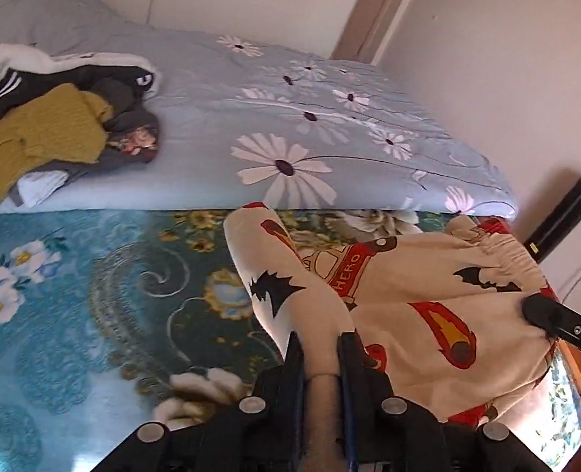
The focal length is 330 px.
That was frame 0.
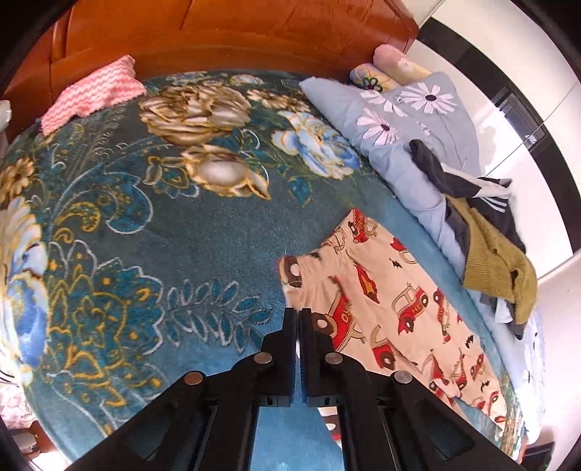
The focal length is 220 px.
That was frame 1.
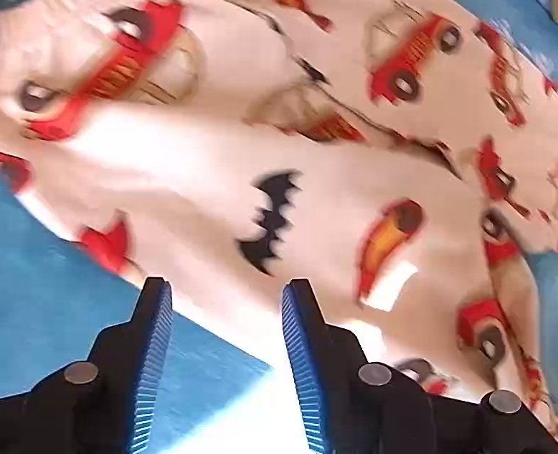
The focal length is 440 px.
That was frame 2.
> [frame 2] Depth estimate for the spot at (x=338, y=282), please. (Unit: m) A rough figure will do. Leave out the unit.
0.19
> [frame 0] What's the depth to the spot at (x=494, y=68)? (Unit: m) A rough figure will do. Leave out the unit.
1.74
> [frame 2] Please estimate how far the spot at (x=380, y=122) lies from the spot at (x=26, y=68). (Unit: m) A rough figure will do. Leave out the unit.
0.18
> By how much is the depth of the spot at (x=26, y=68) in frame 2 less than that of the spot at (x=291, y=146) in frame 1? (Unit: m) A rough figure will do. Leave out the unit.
0.19
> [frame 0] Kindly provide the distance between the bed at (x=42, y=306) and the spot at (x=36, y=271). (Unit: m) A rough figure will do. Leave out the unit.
0.06
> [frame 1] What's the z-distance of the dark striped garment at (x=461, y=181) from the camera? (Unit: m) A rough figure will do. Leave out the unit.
0.43
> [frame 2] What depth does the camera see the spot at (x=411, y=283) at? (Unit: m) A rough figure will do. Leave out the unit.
0.20
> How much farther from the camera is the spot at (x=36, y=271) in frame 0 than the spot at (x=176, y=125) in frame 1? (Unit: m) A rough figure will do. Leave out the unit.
0.12
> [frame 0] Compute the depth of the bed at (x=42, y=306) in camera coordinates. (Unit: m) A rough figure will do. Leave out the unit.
0.35
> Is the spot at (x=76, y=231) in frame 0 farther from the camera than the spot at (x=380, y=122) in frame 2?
yes
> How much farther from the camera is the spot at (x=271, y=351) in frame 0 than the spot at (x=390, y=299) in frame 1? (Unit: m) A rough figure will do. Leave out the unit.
0.14
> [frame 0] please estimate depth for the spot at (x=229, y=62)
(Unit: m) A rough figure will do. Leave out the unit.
1.01
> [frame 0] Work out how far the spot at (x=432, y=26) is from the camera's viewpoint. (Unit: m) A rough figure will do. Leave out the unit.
2.29
